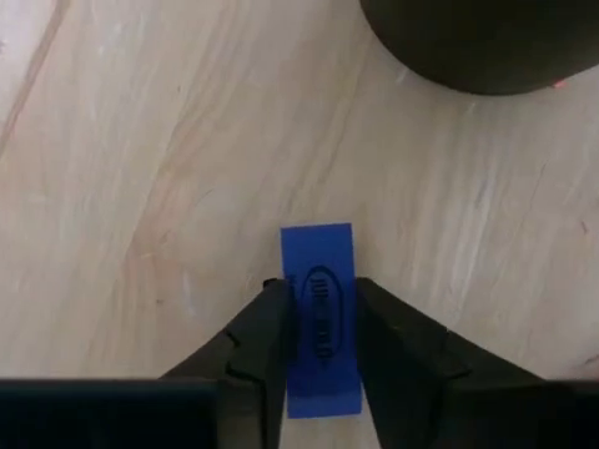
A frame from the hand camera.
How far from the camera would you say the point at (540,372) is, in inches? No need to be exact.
approximately 4 inches

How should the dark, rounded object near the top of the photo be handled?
It should be held steadily by its curved side and kept level, in case it has contents that could spill.

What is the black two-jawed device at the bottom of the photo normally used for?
It is normally used for grasping, holding and releasing objects.

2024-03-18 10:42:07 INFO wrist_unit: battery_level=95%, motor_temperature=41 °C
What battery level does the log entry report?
The log entry reports a battery level of 95%.

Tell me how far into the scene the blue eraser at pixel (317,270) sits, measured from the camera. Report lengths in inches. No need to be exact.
approximately 4 inches

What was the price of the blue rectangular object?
The photo cannot show that.

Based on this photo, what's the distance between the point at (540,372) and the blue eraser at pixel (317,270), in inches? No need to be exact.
approximately 2 inches

